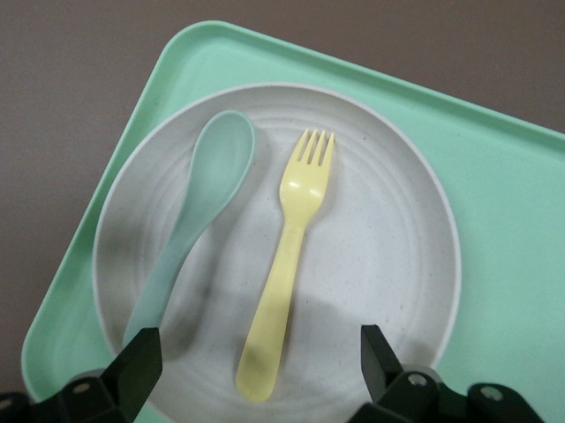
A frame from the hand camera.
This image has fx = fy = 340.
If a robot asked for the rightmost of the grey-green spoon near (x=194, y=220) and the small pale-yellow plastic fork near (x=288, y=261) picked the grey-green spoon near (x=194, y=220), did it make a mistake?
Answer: yes
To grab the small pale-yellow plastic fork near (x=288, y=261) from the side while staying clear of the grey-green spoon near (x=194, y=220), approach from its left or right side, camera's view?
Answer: right
